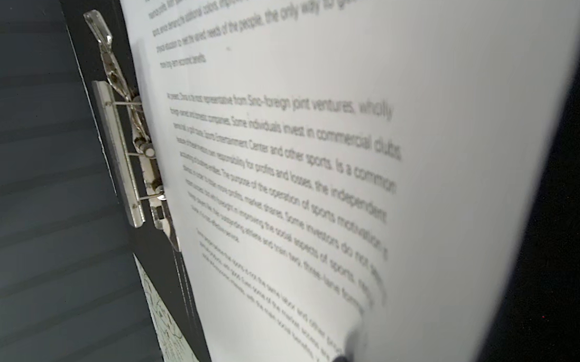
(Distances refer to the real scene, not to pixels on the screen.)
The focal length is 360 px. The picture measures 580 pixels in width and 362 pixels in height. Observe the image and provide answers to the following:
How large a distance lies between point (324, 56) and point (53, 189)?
20.89 inches

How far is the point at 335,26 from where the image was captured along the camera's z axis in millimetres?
68

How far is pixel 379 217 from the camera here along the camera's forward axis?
0.250 ft

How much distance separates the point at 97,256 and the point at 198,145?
18.17 inches

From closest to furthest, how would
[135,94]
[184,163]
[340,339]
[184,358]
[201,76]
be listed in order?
1. [340,339]
2. [201,76]
3. [184,163]
4. [135,94]
5. [184,358]

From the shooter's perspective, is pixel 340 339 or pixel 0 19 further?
pixel 0 19

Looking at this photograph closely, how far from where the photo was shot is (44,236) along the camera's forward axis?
0.514 metres

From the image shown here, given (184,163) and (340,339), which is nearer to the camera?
(340,339)

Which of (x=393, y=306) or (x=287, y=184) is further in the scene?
(x=287, y=184)

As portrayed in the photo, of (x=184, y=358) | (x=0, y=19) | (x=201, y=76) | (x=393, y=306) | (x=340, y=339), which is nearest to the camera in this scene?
(x=393, y=306)

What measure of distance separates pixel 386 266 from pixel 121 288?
0.562 meters

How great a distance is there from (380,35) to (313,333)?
88mm

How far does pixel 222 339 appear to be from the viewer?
0.213m

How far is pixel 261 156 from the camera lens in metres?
0.109

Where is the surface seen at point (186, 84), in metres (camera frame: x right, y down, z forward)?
(-0.037, -0.034, 0.142)

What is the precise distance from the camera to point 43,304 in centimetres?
52.2

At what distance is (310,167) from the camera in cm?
9.0

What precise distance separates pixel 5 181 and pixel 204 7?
48.6cm

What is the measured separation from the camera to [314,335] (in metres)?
0.114

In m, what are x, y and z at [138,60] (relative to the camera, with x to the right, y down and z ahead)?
(-0.075, -0.058, 0.199)

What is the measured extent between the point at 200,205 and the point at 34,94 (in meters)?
0.422

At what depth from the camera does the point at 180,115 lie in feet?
0.540

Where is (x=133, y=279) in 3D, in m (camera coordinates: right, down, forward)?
(-0.219, 0.134, 0.572)
